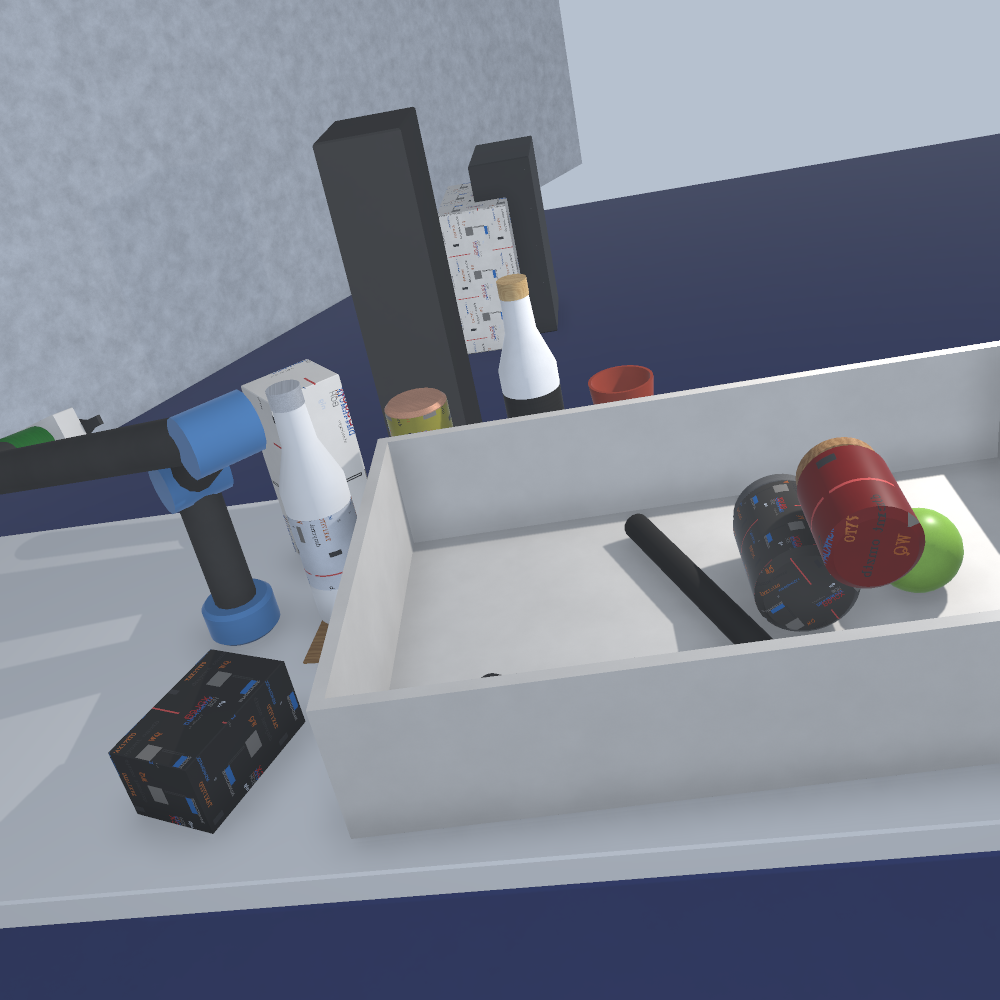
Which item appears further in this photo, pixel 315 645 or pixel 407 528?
pixel 407 528

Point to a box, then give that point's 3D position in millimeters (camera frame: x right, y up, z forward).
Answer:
(208,739), at (-215, -177, 797)

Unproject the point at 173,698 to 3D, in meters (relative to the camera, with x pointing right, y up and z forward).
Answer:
(-0.256, -0.156, 0.848)

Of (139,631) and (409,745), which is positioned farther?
(139,631)

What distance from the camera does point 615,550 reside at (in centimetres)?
102.5

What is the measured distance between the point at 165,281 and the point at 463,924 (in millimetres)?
2861

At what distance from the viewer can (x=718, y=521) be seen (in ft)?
3.40

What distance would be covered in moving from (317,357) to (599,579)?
3.23 metres

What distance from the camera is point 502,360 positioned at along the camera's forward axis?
108.9 centimetres

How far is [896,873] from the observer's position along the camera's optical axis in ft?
5.40

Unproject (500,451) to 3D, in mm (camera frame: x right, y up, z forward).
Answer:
(0, 47, 1052)

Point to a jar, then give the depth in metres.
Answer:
[786, 558], 0.833 metres

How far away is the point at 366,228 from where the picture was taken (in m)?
2.28

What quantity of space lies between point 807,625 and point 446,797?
0.32m

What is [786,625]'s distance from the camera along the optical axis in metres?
0.86

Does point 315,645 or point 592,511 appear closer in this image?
point 315,645

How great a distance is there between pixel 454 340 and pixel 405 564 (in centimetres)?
150.4

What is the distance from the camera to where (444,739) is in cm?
72.3

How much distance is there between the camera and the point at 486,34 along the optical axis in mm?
5120
